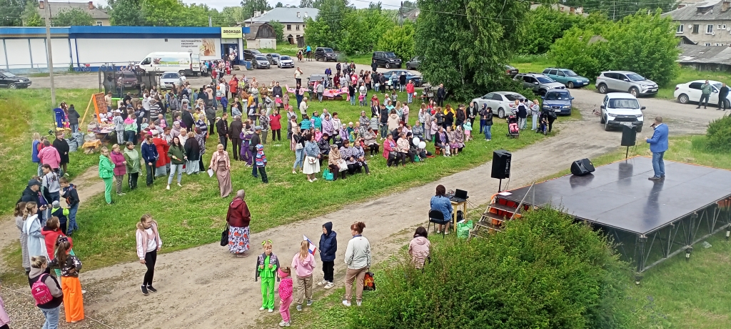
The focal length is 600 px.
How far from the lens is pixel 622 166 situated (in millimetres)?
16453

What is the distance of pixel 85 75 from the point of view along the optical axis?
43.1 metres

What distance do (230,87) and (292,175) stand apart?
42.9 ft

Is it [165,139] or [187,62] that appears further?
[187,62]

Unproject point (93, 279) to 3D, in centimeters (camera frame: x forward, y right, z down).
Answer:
(1158, -522, 220)

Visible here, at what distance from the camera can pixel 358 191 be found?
16.9m

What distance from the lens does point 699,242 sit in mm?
12859

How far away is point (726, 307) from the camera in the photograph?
10.1 meters

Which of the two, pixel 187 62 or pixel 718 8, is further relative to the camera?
pixel 718 8

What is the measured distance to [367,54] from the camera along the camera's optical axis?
2571 inches

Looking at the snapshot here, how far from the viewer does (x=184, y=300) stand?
10.5 metres

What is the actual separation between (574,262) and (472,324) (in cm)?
246

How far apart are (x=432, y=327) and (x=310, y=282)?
3773 millimetres

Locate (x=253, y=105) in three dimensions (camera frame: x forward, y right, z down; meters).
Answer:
(23.84, -4.45, -2.33)

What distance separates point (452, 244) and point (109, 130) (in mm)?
16443

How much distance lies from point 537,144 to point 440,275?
1698 centimetres

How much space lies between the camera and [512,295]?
721 cm

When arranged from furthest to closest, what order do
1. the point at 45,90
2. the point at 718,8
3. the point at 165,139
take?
the point at 718,8, the point at 45,90, the point at 165,139

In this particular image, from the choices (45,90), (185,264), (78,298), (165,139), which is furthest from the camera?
(45,90)

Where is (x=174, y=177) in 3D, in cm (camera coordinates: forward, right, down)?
(1795, -570, 37)

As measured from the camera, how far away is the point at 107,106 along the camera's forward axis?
24469 millimetres

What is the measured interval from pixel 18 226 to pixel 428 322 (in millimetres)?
8182

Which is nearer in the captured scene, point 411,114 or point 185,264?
point 185,264
